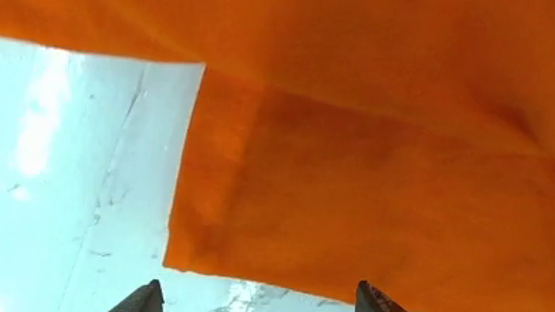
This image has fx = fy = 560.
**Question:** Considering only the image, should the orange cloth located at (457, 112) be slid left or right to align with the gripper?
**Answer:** left

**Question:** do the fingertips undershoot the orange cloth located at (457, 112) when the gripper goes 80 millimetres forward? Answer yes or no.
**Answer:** No.

